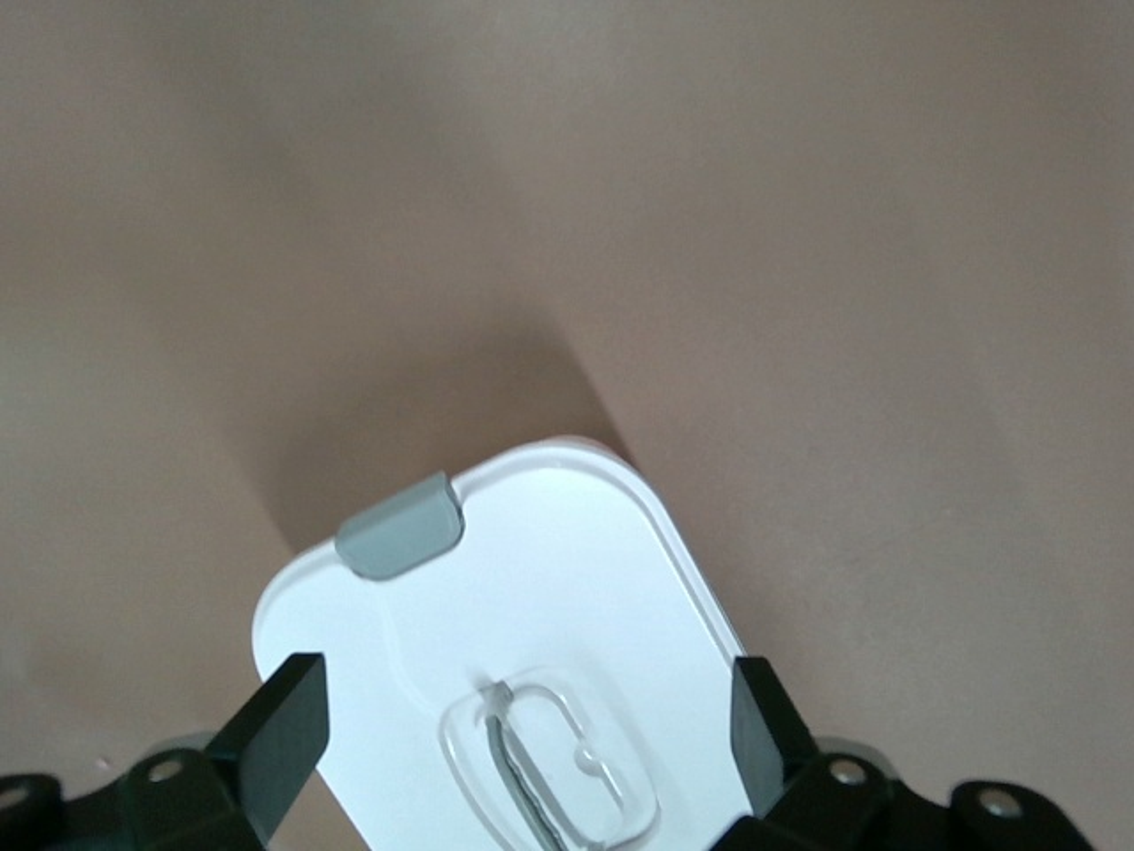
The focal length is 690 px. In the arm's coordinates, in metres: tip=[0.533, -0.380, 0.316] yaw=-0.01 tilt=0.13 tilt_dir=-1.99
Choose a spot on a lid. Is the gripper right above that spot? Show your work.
Lid: pixel (518, 624)
Spot straight below the gripper: (567, 495)
Offset right in the image ≈ -0.026 m
Offset up in the image ≈ -0.068 m
Image right, in the arm's axes = (cos(yaw), sin(yaw)) = (cos(-0.01), sin(-0.01)) = (1.000, -0.010)
Image up, in the arm's axes = (-sin(yaw), cos(yaw)) = (0.010, 1.000)
Move = offset right · image right + offset up · image up = -0.026 · (1.000, -0.010) + (-0.068) · (0.010, 1.000) = (-0.027, -0.068) m
Target = tip + move = (0.533, -0.380) + (-0.027, -0.068) = (0.506, -0.448) m
Length of the move = √((-0.027)² + (-0.068)²) = 0.073 m
Lined up (within 0.02 m)? 0.073 ≥ 0.02, so no
